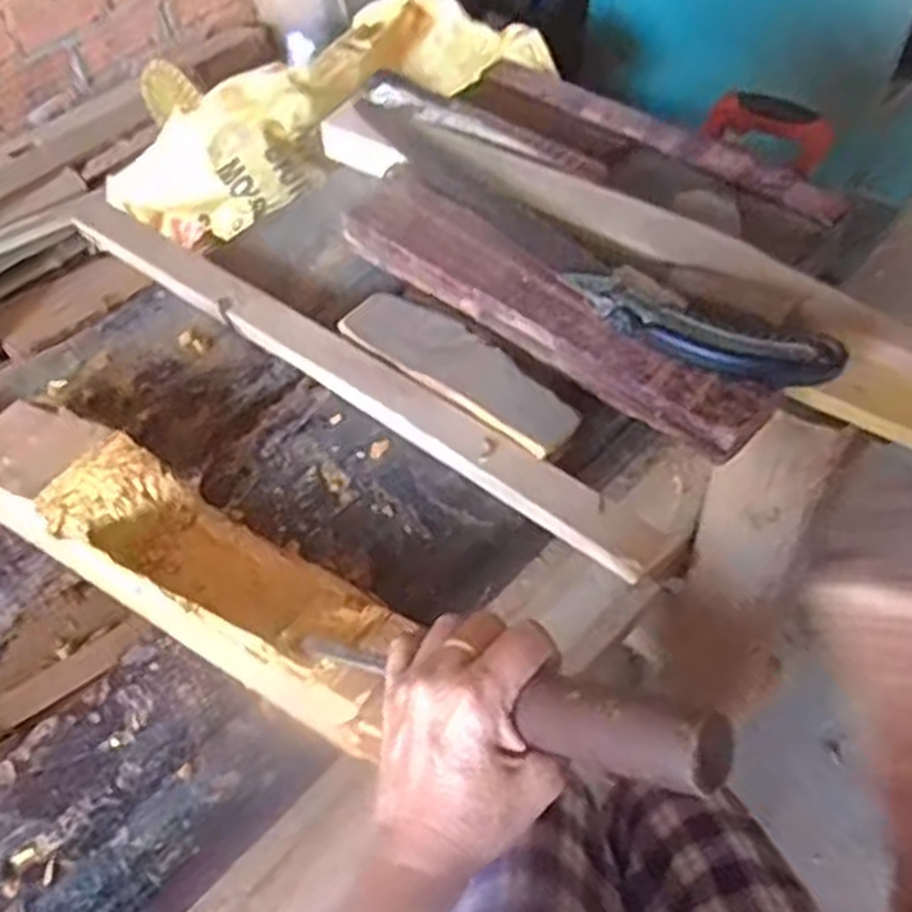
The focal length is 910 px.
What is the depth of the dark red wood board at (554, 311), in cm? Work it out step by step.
Edge pixels: (361, 199), (753, 435)
Real size ≈ 34.2 cm
Size in pixels = √((753 − 361)² + (435 − 199)²) = 458 px
Depth = focal length × real size / size in pixels = 910 × 34.2 / 458 = 68.0 cm
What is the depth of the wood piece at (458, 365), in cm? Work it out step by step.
Edge pixels: (358, 304), (571, 437)
Real size ≈ 18.3 cm
Size in pixels = √((571 − 358)² + (437 − 304)²) = 251 px
Depth = focal length × real size / size in pixels = 910 × 18.3 / 251 = 66.3 cm
